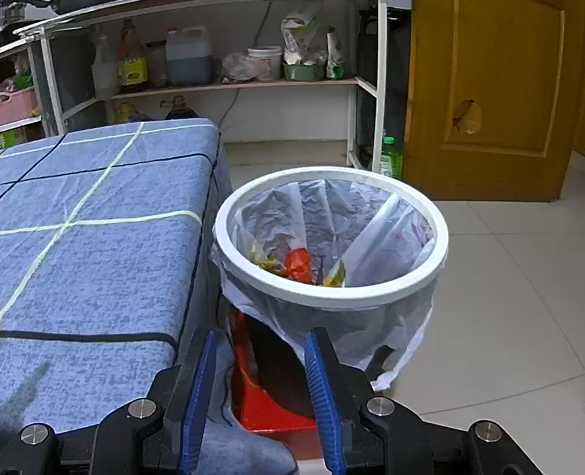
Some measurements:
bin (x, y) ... (330, 292)
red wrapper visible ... YES
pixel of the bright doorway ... Not in frame
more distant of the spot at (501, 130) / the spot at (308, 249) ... The spot at (501, 130)
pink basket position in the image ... (12, 103)
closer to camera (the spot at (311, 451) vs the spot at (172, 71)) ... The spot at (311, 451)
